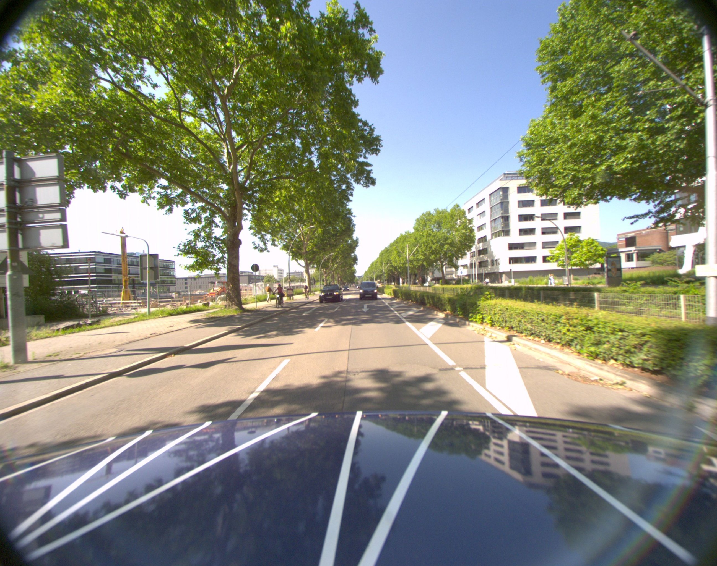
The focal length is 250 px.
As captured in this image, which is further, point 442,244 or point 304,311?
point 442,244

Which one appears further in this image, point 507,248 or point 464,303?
point 507,248

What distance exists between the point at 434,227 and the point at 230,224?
5869cm

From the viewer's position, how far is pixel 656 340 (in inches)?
141

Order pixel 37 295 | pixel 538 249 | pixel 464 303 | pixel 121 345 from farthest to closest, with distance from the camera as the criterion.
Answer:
pixel 538 249
pixel 37 295
pixel 464 303
pixel 121 345

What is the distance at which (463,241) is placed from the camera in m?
58.0

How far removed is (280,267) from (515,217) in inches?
2115

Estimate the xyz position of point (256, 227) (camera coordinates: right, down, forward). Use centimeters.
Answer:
(-942, -527, 2295)

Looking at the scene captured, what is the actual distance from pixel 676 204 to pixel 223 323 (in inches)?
1243

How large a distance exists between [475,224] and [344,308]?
66.5m

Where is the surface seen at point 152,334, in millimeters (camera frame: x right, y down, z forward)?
(-7678, 1806, 9299)

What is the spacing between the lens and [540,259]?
58409mm

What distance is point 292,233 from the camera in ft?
141

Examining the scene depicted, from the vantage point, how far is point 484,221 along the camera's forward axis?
6637 centimetres

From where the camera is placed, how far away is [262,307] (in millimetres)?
19542

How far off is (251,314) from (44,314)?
45.5 feet

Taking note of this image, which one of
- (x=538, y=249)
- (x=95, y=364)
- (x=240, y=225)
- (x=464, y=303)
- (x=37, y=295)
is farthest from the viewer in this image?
(x=538, y=249)

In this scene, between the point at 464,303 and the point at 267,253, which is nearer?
the point at 464,303

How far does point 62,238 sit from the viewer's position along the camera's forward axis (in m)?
5.58

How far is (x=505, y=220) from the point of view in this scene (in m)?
58.8

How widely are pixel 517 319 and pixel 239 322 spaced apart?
11.2m

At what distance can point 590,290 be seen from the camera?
12.3 meters

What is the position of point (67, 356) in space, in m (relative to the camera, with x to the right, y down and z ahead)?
(-7.61, 1.85, 6.55)
